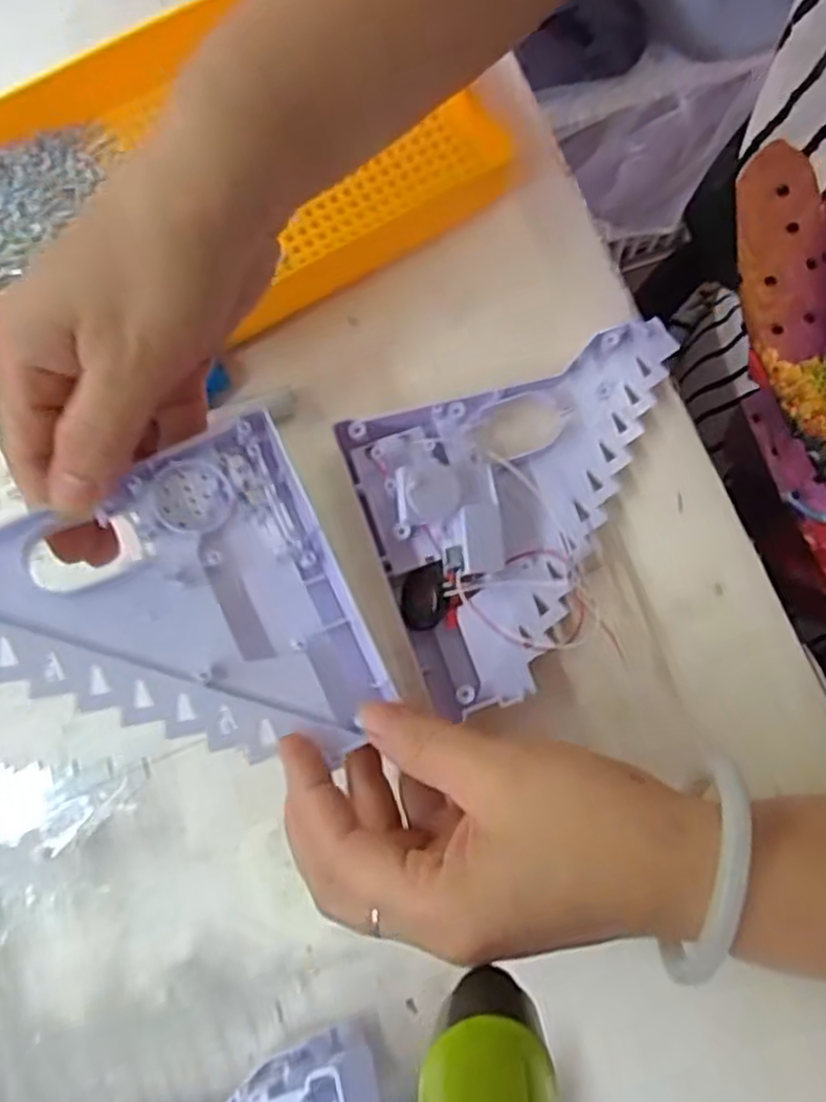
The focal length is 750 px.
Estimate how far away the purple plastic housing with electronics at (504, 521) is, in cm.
32.1
